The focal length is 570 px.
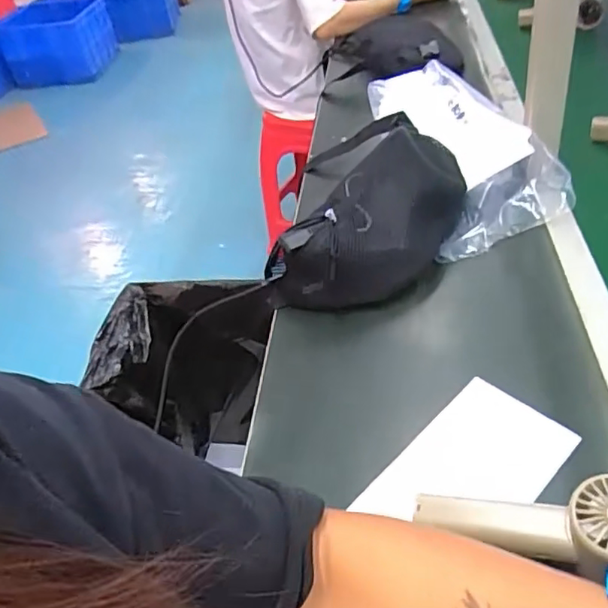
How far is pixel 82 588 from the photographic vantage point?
197 millimetres

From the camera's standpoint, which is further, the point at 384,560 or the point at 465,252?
the point at 465,252

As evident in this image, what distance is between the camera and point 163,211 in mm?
2222

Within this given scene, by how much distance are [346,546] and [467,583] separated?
0.066 meters

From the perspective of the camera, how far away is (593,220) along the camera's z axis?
775 millimetres

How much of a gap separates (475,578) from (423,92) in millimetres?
663

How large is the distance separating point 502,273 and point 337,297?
17.7 centimetres

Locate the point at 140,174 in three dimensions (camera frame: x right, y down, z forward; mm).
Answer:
(-670, -542, 2411)

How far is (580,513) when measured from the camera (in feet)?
1.139

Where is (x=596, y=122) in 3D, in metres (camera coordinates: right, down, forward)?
(0.396, -0.246, 0.729)

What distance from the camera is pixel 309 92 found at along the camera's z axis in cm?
143.5

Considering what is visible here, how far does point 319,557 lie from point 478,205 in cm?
45.9

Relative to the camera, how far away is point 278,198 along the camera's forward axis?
1816 mm

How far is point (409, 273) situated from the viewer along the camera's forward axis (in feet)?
1.962

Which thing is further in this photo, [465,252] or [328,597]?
[465,252]

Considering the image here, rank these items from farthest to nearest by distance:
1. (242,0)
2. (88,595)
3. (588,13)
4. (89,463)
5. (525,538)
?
(242,0) > (588,13) > (525,538) > (89,463) > (88,595)

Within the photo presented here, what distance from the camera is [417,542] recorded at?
324 millimetres

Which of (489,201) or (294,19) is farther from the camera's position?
(294,19)

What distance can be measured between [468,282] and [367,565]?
0.354 m

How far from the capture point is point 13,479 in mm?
196

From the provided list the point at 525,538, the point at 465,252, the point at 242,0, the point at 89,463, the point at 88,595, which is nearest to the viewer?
the point at 88,595

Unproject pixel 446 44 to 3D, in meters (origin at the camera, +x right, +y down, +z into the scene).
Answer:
(0.258, -0.469, 0.985)

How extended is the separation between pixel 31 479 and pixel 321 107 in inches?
38.34
